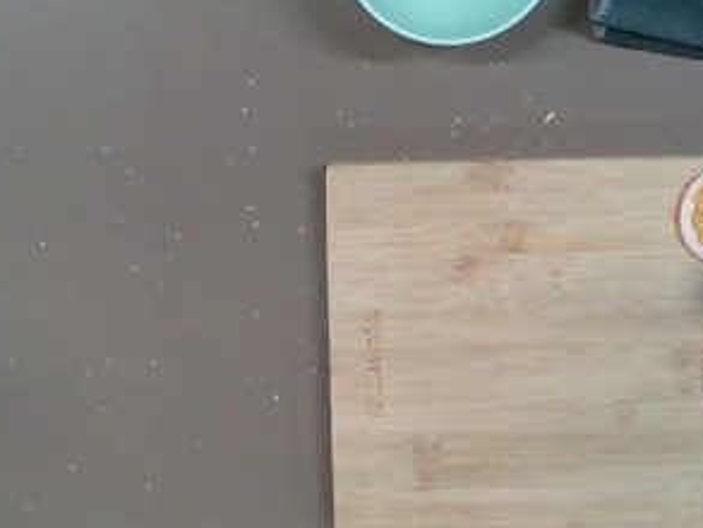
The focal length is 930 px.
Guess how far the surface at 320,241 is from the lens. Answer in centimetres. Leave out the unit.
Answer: 56.3
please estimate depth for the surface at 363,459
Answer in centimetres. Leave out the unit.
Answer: 57.9
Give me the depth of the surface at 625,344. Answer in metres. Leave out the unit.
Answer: 0.563
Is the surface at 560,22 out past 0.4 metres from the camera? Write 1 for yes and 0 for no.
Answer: 1
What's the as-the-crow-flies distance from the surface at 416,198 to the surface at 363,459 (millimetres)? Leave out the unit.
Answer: 166
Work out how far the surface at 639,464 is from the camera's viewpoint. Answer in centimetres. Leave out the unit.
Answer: 58.0
